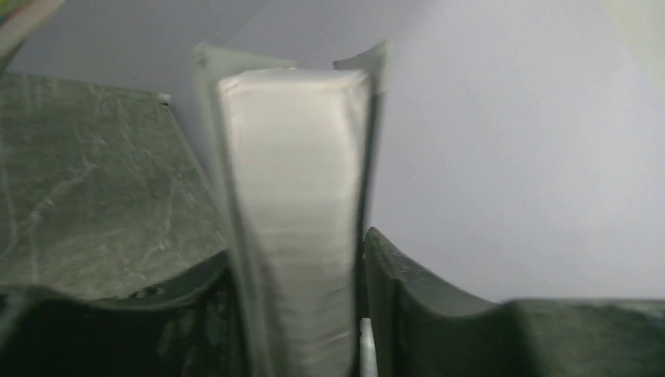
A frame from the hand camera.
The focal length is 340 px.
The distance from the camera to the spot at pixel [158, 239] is 665 millimeters.
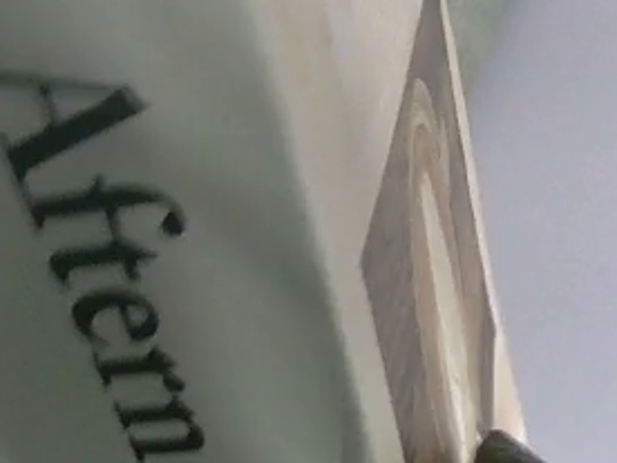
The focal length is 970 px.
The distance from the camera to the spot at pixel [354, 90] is 94 millimeters.
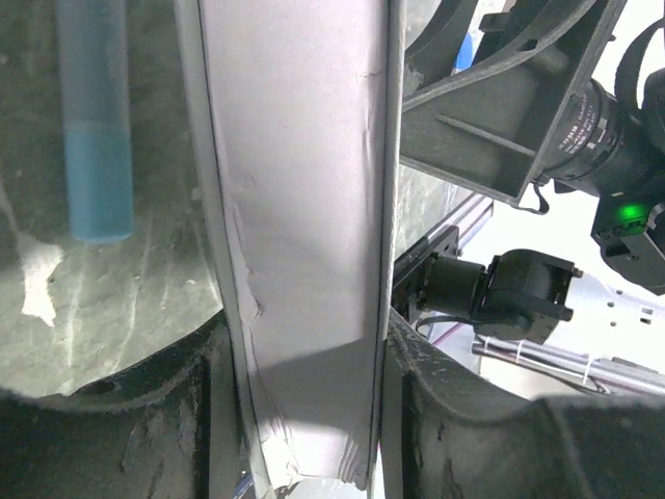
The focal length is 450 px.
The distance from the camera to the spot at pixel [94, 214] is 172 millimeters.
